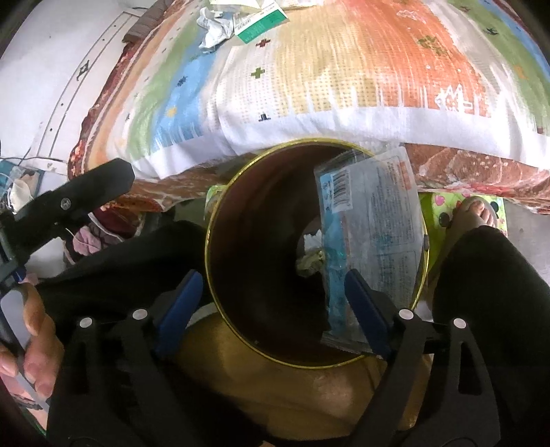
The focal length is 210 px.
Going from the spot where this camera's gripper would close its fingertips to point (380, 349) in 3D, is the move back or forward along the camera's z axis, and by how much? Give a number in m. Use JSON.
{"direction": "back", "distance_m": 0.063}

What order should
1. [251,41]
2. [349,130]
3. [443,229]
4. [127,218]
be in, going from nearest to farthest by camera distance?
[349,130] → [251,41] → [443,229] → [127,218]

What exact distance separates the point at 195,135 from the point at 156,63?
36.6cm

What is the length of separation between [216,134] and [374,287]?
23.4 cm

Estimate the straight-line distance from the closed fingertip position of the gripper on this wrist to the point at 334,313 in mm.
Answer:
95

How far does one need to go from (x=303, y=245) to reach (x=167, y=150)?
0.327 m

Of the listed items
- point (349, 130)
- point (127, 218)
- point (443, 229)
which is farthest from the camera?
point (127, 218)

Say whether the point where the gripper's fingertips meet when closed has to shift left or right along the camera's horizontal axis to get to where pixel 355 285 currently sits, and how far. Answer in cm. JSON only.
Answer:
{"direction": "right", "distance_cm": 4.1}

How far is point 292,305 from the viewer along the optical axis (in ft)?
1.089

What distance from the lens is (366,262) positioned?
16.6 centimetres

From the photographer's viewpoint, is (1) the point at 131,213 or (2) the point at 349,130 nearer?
(2) the point at 349,130

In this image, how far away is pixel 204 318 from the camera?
0.355 m

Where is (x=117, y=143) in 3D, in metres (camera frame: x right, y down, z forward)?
(-0.336, -0.161, 0.346)

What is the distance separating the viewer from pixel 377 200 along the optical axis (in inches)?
6.63

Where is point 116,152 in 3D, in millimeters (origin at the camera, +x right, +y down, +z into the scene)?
(-339, -142, 350)

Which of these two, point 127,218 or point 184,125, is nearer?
point 184,125

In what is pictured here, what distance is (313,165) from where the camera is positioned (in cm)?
26.0

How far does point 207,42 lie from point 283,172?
0.810 ft

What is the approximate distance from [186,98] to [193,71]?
0.209 feet

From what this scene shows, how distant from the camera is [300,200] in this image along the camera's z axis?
369 mm

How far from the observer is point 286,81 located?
17.6 cm

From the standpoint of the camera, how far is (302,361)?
185mm

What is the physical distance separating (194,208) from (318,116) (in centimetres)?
88.0

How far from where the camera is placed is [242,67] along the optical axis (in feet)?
0.654

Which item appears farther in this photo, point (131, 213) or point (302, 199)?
point (131, 213)

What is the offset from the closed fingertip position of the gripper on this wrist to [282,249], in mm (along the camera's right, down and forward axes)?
(17, 25, 282)

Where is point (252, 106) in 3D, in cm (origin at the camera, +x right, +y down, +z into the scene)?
(-2.2, -11.6, 20.0)
